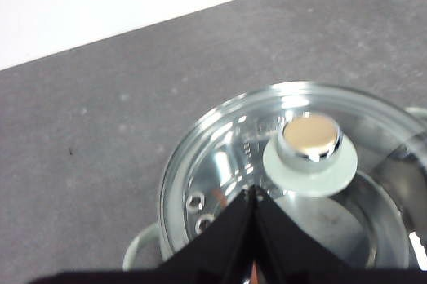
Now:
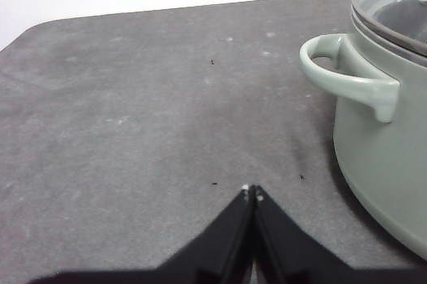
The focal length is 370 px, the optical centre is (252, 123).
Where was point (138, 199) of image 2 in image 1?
out of view
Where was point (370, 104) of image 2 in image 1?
out of view
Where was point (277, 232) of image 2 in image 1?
on the gripper
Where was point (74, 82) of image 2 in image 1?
out of view
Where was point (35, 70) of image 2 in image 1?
out of view
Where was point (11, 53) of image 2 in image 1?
out of view
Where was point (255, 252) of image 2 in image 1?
on the gripper
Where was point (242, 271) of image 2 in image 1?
on the gripper
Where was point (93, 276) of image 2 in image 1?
on the gripper
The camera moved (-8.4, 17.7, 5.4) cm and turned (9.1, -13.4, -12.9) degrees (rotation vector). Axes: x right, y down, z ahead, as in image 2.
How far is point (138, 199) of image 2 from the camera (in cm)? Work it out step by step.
Match in image 1: out of view, so can't triangulate
Depth by eye ≈ 30.1 cm
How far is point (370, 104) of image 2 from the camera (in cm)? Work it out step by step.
Match in image 1: out of view, so can't triangulate
Depth by eye ≈ 19.7 cm
